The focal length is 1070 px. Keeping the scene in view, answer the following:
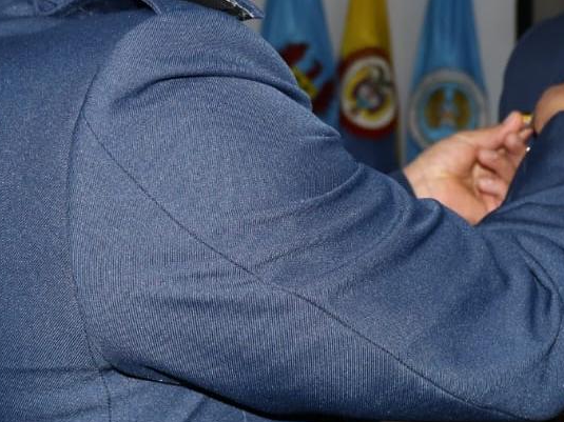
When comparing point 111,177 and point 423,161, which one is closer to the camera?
point 111,177

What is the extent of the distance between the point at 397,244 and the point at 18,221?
301 millimetres

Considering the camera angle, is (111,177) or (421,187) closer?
(111,177)

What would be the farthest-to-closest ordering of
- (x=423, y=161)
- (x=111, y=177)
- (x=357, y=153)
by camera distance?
1. (x=357, y=153)
2. (x=423, y=161)
3. (x=111, y=177)

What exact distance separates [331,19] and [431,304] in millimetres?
4550

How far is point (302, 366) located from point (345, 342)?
0.13 feet

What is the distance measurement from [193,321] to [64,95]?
20 centimetres

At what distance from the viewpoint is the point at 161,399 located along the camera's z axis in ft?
3.05

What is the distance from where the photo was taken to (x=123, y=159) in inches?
32.7

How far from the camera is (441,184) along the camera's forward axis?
1.50 m

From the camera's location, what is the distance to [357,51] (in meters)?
5.11

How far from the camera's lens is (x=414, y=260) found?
2.89 ft

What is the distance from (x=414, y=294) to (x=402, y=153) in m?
4.58

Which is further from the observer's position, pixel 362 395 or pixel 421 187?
pixel 421 187

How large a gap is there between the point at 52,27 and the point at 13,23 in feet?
0.19

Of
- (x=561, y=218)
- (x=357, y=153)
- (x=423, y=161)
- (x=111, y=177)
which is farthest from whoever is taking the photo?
(x=357, y=153)

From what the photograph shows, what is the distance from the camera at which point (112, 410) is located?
0.91 metres

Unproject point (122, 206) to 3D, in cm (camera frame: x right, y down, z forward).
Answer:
(-12, 0, 84)

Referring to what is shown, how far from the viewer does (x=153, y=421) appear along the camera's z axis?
0.93m

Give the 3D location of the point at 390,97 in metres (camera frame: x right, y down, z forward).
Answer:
(0.52, -0.55, 5.16)

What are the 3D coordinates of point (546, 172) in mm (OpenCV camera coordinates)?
(262, -38, 1044)

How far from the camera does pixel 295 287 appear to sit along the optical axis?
0.84 m

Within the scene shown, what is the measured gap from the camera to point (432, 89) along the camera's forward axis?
522 centimetres
